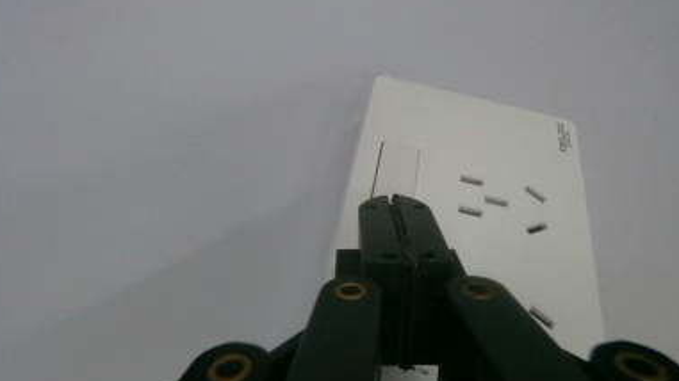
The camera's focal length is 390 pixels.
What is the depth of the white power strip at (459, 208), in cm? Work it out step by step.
True size ≈ 8.4 cm
Edges: (350, 179), (590, 243)
Size in the image = √((590 - 350)² + (243 - 179)²) = 248 px
Depth = focal length × true size / size in the image = 390 × 8.4 / 248 = 13.2 cm
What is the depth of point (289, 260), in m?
0.140
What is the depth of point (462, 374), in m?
0.068
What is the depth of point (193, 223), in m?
0.142
